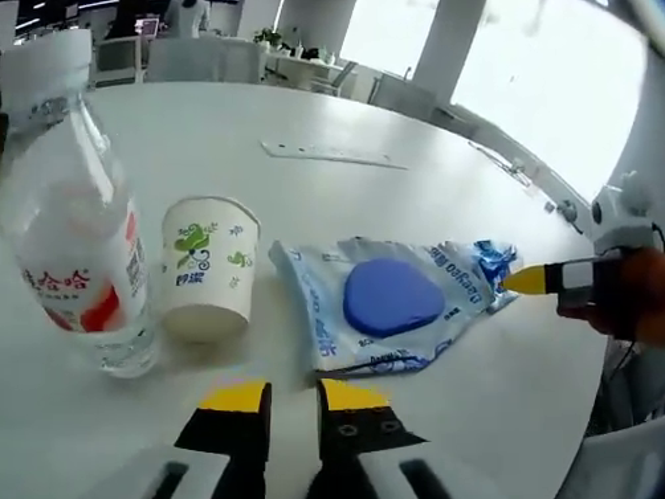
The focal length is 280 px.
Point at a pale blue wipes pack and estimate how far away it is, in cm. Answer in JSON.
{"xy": [386, 302], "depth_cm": 21.9}
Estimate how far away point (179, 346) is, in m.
0.168
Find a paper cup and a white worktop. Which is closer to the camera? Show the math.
Paper cup: pixel (209, 269), depth ≈ 14.9 cm
White worktop: pixel (392, 196), depth ≈ 39.4 cm
Compare the depths: 14.9 < 39.4
Closer to the camera: paper cup
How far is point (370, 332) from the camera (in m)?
0.201
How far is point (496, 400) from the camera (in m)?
0.179
